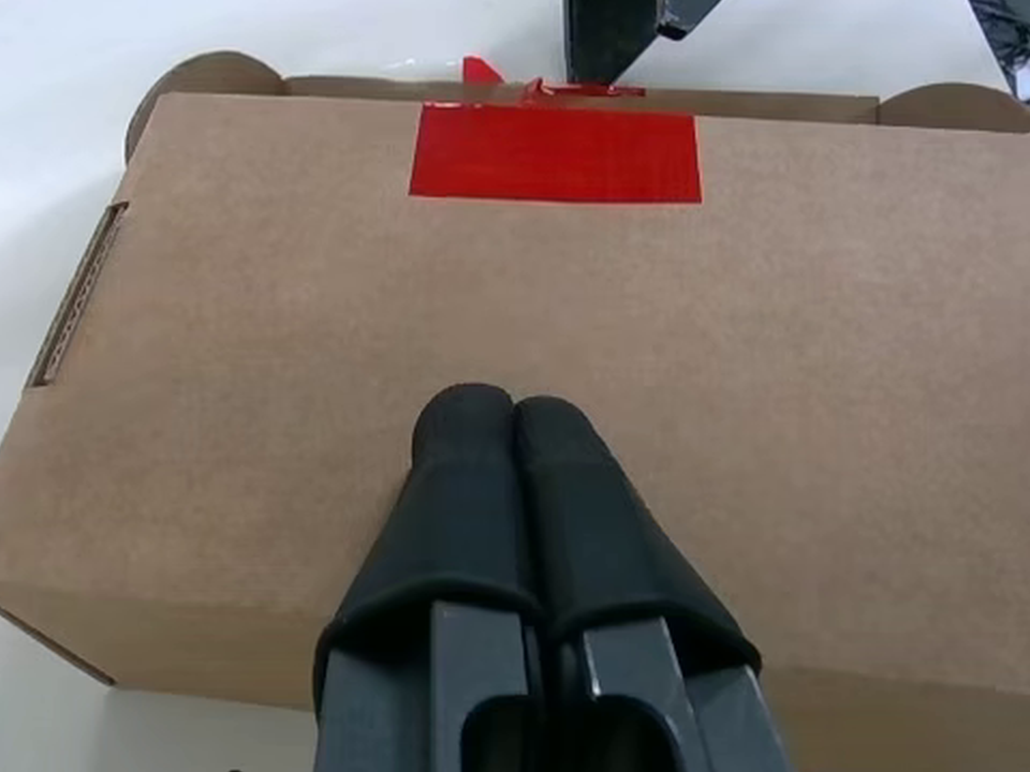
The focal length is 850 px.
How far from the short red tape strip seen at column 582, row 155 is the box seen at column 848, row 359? Around 51 millimetres, point to point.
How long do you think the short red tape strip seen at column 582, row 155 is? Looks like 45 millimetres.
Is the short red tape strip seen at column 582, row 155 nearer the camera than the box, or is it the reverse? The closer one is the box.
